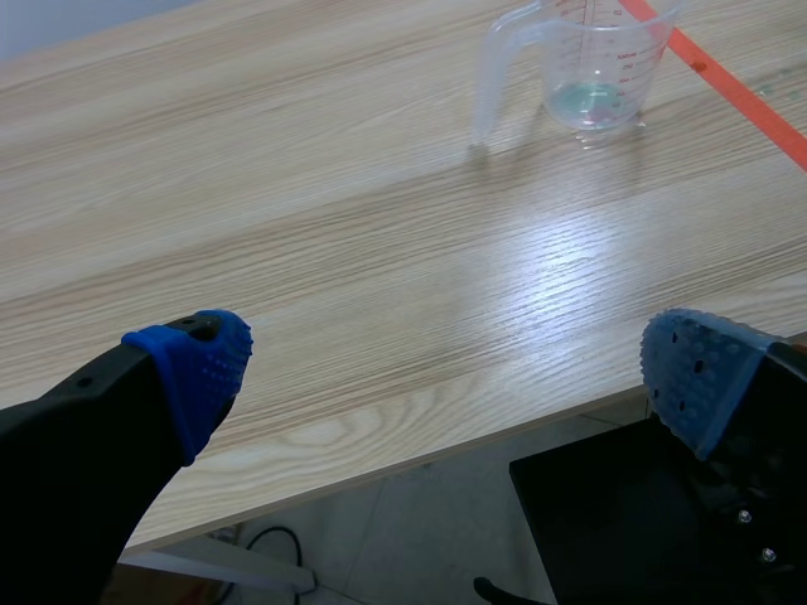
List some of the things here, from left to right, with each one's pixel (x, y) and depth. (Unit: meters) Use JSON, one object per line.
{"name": "clear plastic measuring cup", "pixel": [599, 58], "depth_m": 0.309}
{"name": "orange tape strip", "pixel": [787, 138], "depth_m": 0.336}

